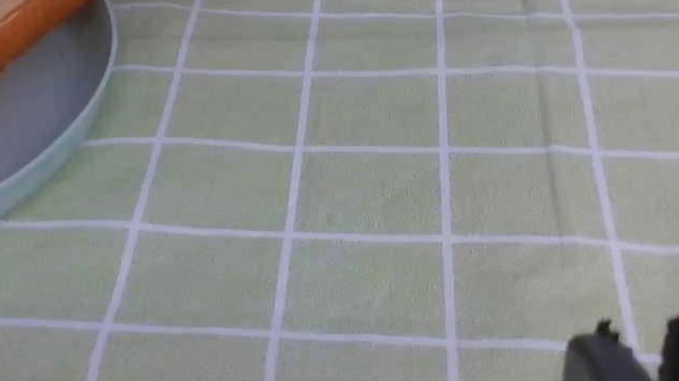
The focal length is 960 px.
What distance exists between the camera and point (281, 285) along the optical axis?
283 millimetres

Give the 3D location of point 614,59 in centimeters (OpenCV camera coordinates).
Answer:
(9.8, -4.7, 35.4)

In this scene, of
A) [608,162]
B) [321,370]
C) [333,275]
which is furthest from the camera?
[608,162]

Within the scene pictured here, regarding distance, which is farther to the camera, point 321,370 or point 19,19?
point 19,19

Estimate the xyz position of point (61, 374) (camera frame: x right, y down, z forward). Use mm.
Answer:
(-76, 51, 262)

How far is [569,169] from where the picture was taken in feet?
1.03

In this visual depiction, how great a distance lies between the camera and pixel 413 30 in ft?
1.21

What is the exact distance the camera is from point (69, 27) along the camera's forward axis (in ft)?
1.16

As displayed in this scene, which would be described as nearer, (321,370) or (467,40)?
(321,370)

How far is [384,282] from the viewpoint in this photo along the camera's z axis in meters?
0.28

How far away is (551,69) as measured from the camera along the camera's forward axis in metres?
0.35

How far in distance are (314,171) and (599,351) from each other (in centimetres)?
21.6

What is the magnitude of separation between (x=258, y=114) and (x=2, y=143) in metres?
0.09

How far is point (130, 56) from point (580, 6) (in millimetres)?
173

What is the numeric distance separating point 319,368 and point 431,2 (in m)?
0.18

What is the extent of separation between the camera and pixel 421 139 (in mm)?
326

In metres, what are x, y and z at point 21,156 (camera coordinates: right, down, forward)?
(-0.107, -0.011, 0.319)

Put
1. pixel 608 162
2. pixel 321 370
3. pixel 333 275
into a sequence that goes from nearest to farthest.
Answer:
pixel 321 370 → pixel 333 275 → pixel 608 162

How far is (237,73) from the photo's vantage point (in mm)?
354

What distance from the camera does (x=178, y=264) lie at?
0.29 meters

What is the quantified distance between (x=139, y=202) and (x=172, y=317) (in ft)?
0.16

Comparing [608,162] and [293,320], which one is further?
[608,162]

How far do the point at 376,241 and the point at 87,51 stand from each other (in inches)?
5.21
